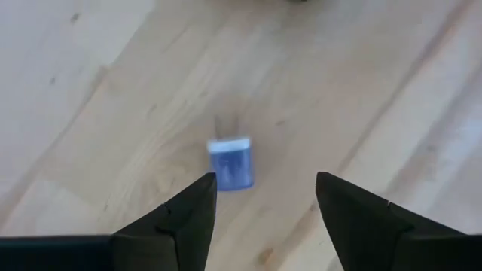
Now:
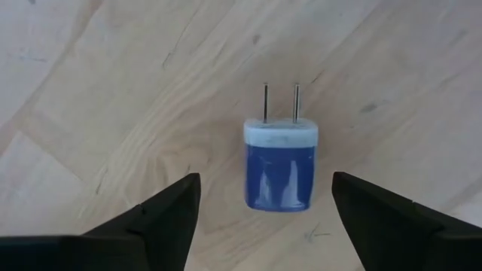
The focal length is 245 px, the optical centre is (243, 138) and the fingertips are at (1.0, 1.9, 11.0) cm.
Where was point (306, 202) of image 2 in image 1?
[251, 181]
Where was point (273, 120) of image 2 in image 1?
[223, 137]
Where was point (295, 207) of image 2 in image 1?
[245, 185]
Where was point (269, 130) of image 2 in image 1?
[222, 142]
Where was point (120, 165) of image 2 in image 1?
[122, 187]
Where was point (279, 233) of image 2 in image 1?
[243, 211]
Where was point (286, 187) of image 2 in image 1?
[238, 173]
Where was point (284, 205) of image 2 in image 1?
[239, 185]
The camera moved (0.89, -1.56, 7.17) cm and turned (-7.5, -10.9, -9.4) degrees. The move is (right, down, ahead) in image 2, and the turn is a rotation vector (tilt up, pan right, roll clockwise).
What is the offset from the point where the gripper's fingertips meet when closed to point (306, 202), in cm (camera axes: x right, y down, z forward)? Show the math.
In image 1: (251, 181)
Lens distortion: small
With the camera's turn undone = (251, 181) rotated by (7.5, 10.9, 9.4) degrees = (293, 154)
Shift in y = 154 - 202 = -48 px
Pixels from centre = 154 - 138 = 16 px
Depth = (focal length · move down - pixels from centre · move ahead) / shift = (245 · (-1.56) - 16 · 7.17) / (-48) = (-382.2 - 114.72) / (-48) = -496.92 / (-48) = 10.4 cm
Right of the camera = (x - centre x) · depth / focal length = (306 - 243) · 10.4 / 245 = 2.7 cm
Down from the camera = (y - centre y) · depth / focal length = (202 - 138) · 10.4 / 245 = 2.7 cm
Offset = (right, down, depth) - fingertips = (2.7, 2.7, 10.4) - (1.0, 1.9, 11.0) = (1.7, 0.8, -0.6) cm
Would the fingertips close on that exact spot? yes
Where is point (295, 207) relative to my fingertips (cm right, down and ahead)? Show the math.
In image 1: (245, 185)
Lens distortion: small
With the camera's turn undone = (245, 185) rotated by (7.5, 10.9, 9.4) degrees = (287, 156)
Shift in y = 156 - 207 = -51 px
Pixels from centre = 156 - 138 = 18 px
Depth = (focal length · move down - pixels from centre · move ahead) / shift = (245 · (-1.56) - 18 · 7.17) / (-51) = (-382.2 - 129.06) / (-51) = -511.26 / (-51) = 10.0 cm
Right of the camera = (x - centre x) · depth / focal length = (295 - 243) · 10.0 / 245 = 2.1 cm
Down from the camera = (y - centre y) · depth / focal length = (207 - 138) · 10.0 / 245 = 2.8 cm
Offset = (right, down, depth) - fingertips = (2.1, 2.8, 10.0) - (1.0, 1.9, 11.0) = (1.1, 0.9, -1.0) cm
Would the fingertips close on that exact spot? yes
